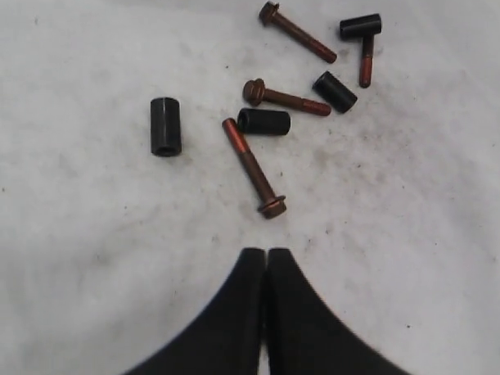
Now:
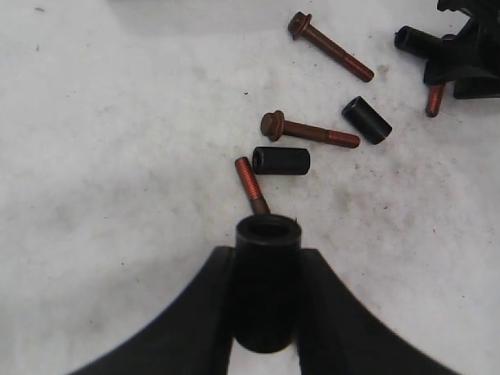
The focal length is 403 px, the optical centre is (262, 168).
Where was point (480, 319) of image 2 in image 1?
[454, 264]
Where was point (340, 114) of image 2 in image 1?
[311, 87]
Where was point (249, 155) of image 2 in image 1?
[234, 117]
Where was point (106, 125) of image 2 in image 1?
[103, 88]
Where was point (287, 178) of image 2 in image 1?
[271, 138]
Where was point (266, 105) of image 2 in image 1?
[246, 77]
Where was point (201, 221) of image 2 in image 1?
[195, 173]
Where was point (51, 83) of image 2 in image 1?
[50, 50]
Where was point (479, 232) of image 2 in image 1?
[442, 189]
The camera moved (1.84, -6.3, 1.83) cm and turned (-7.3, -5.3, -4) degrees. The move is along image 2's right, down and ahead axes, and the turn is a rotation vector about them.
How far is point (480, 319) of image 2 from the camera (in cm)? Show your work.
In image 1: (454, 264)
Lens distortion: small
Without the rotation = (454, 264) rotated by (7.3, 5.3, 4) degrees = (491, 229)
Shift in y = 229 - 319 = -90 px
Pixels from centre = 229 - 168 = 61 px
Depth = (focal length · move down - pixels from centre · move ahead) / shift = (403 · (-6.3) - 61 · 1.83) / (-90) = (-2538.9 - 111.63) / (-90) = -2650.53 / (-90) = 29.5 cm
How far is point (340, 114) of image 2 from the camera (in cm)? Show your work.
In image 1: (311, 87)
Lens distortion: small
Without the rotation = (311, 87) rotated by (7.3, 5.3, 4) degrees = (359, 35)
Shift in y = 35 - 114 = -79 px
Pixels from centre = 35 - 168 = -133 px
Depth = (focal length · move down - pixels from centre · move ahead) / shift = (403 · (-6.3) - (-133) · 1.83) / (-79) = (-2538.9 - (-243.39)) / (-79) = -2295.51 / (-79) = 29.1 cm
